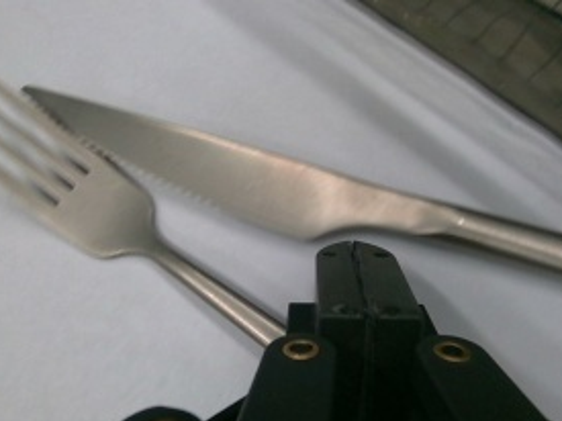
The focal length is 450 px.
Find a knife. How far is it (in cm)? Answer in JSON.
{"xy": [295, 199], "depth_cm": 12.2}
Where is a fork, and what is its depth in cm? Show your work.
Position in the image: (72, 189)
Endpoints: (73, 244), (128, 175)
Size in the image = √((128 - 73)² + (244 - 175)²) = 88 px
Physical size ≈ 2.4 cm
Depth = focal length × physical size / size in the image = 450 × 2.4 / 88 = 12.3 cm
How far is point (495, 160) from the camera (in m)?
0.124
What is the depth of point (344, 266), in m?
0.089
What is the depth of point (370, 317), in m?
0.074
